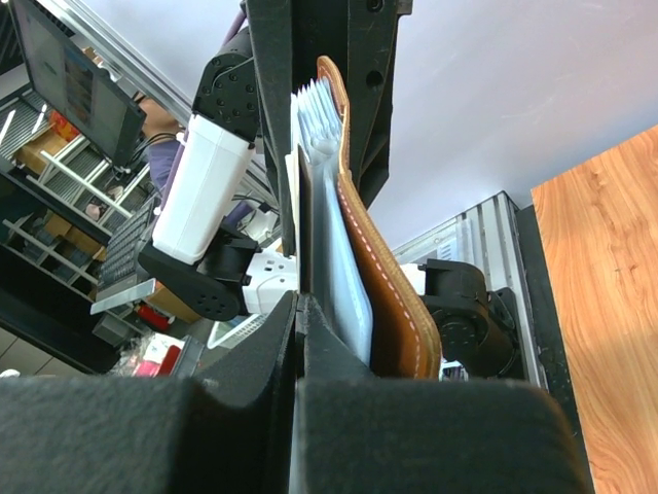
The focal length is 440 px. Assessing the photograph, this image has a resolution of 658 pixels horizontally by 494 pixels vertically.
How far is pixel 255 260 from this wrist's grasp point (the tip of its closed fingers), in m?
0.351

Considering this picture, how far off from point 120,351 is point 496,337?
159.69 inches

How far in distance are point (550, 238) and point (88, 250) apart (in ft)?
15.116

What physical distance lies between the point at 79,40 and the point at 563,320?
0.780 metres

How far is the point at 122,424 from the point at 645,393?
1.591 ft

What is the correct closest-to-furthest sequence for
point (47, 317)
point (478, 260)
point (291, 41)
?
point (291, 41) → point (478, 260) → point (47, 317)

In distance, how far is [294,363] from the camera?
0.092m

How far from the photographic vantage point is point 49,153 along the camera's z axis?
150.87 inches

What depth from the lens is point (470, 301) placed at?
1.462 ft

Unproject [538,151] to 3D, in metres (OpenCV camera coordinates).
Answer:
(0.316, -0.144, 0.672)

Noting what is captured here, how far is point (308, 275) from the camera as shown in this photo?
13.9cm

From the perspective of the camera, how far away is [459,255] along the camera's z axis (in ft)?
2.316

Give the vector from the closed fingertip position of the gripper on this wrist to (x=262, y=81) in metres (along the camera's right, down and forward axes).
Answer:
(-0.022, -0.096, 0.058)

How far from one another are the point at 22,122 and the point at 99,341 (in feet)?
7.028

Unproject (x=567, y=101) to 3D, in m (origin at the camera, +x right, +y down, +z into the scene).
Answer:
(0.330, -0.202, 0.615)

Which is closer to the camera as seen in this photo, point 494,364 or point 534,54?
point 494,364

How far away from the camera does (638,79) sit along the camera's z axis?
57.8 centimetres

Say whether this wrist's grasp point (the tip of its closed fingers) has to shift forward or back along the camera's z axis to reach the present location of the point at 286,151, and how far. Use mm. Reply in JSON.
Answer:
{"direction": "forward", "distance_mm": 60}

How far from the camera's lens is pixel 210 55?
65.7 centimetres

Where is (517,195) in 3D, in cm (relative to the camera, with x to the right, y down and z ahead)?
(30.8, -8.5, 72.7)

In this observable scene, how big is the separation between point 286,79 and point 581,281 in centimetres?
45.9

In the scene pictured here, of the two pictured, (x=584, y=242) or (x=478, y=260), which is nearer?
(x=584, y=242)

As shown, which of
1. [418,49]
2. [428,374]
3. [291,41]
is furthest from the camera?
[418,49]

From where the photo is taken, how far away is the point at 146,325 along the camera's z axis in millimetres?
4249

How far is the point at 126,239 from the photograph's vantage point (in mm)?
775

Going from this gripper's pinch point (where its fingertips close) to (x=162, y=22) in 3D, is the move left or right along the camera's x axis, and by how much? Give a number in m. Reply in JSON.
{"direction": "left", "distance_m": 0.234}

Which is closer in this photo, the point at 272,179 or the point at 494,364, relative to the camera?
the point at 272,179
